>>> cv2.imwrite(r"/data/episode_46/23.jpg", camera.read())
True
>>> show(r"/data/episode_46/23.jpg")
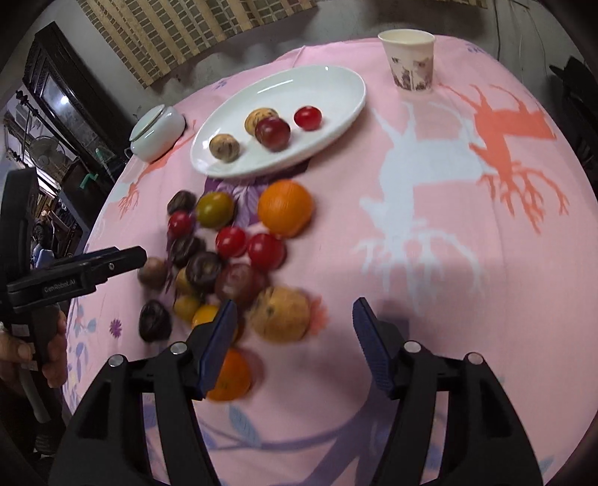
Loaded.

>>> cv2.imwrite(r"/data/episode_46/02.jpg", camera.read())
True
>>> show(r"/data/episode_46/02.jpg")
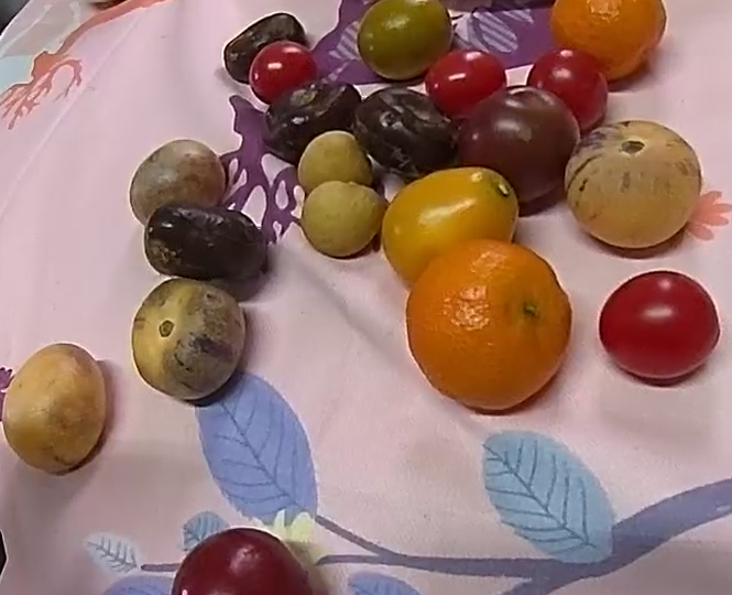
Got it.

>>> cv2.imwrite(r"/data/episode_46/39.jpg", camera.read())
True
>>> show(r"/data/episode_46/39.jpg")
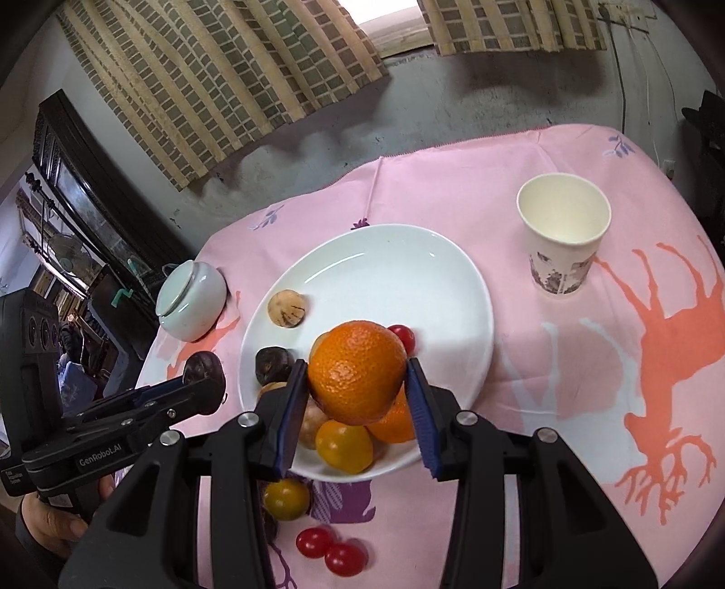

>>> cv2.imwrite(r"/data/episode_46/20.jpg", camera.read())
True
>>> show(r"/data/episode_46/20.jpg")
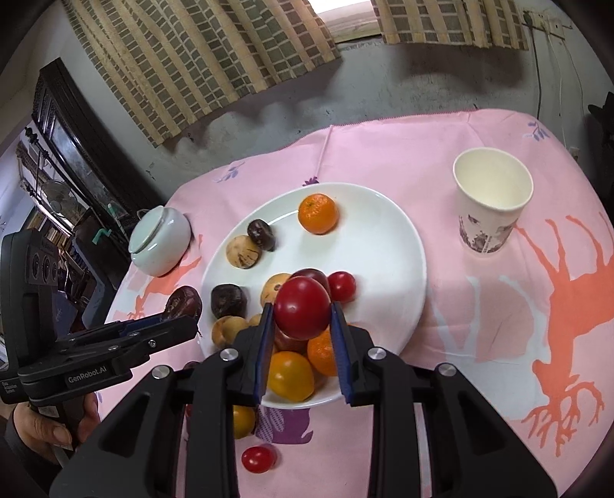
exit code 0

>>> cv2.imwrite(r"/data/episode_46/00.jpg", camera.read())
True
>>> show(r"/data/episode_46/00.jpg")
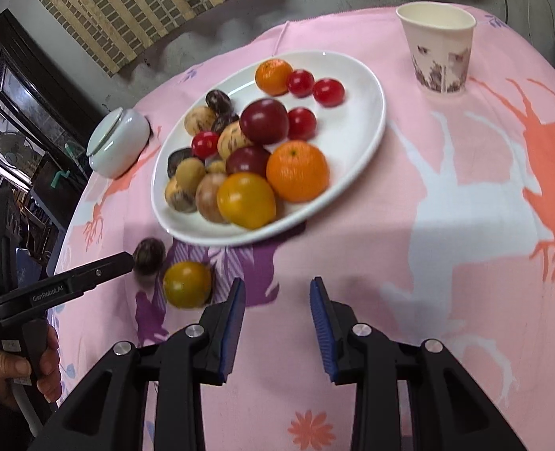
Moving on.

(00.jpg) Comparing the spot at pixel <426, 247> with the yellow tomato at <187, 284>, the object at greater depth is the yellow tomato at <187, 284>.
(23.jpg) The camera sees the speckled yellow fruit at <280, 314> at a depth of 14.2cm.
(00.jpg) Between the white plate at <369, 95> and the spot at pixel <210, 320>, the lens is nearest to the spot at pixel <210, 320>.
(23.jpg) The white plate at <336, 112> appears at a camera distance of 25.2cm.
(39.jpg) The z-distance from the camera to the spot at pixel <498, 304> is 21.7cm.
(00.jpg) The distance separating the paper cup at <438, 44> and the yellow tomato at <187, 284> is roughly 27.1cm.
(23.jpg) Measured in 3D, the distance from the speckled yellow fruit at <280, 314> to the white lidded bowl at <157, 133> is 44.4cm.
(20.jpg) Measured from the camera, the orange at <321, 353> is 16.5cm away.
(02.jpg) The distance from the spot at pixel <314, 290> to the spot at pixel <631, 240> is 10.6cm.
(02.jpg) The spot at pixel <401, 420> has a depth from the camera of 19.7cm.
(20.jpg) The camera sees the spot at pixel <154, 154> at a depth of 105.3cm.
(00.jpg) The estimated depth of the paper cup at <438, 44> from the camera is 11.7cm.
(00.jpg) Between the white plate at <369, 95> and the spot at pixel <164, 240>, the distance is 24.9cm.
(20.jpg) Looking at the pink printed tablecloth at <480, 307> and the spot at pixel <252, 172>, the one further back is the spot at pixel <252, 172>.
